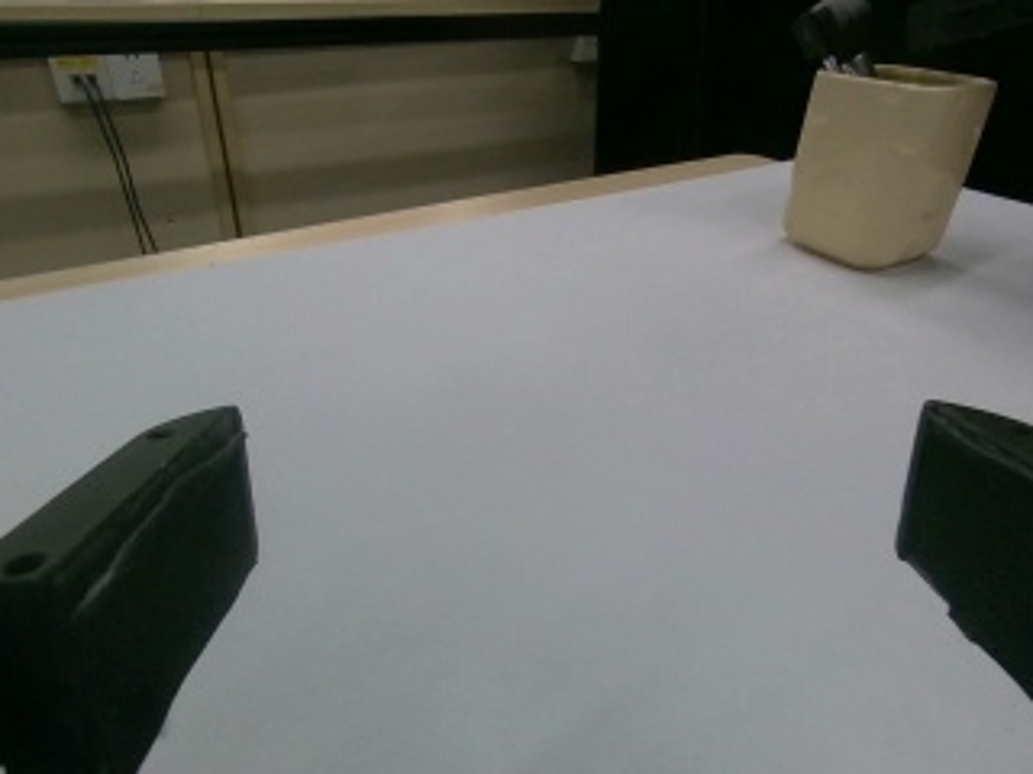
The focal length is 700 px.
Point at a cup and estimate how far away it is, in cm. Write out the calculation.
Location: (892, 124)
Opposite edges: (802, 143), (961, 183)
Apparent size = √((961 − 802)² + (183 − 143)²) = 164 px
True size ≈ 9.7 cm
Depth = focal length × true size ÷ apparent size = 700 × 9.7 ÷ 164 = 41.4 cm
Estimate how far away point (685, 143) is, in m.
1.56
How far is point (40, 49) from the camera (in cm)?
87.9
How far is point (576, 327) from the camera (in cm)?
36.3
